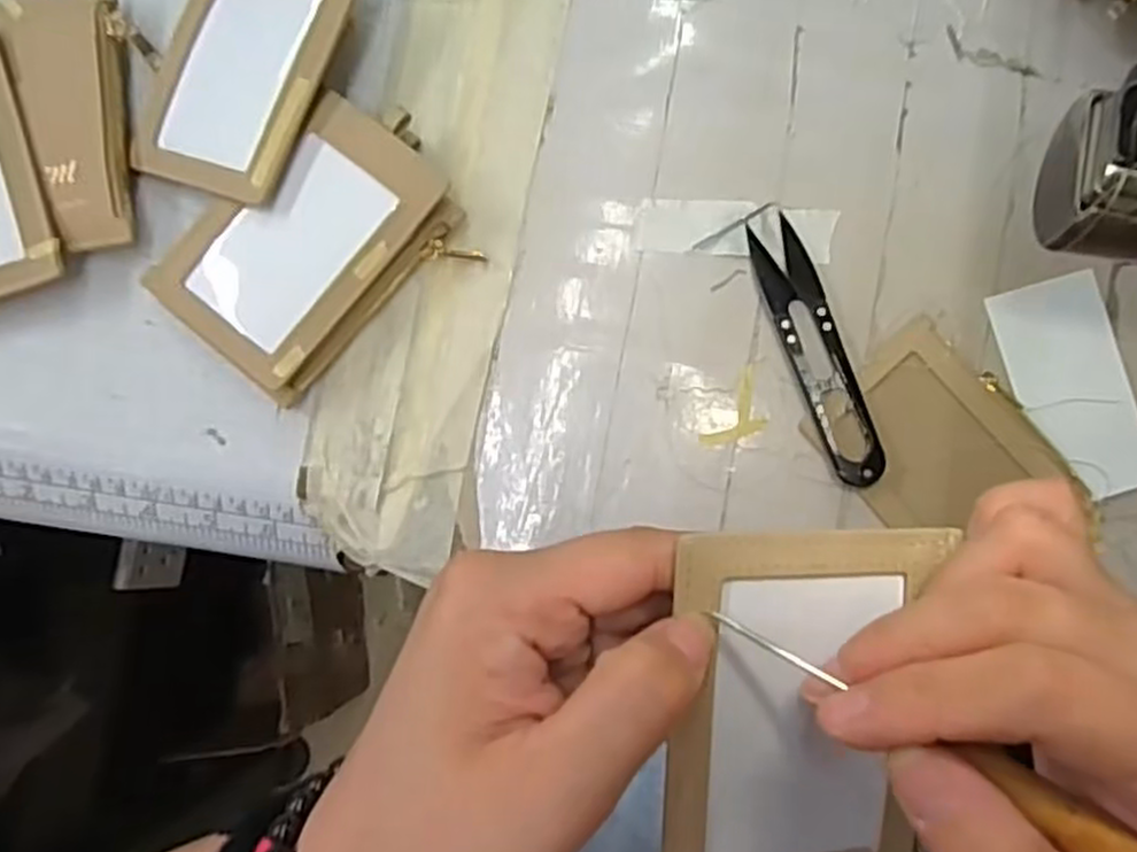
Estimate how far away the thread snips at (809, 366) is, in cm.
36.5
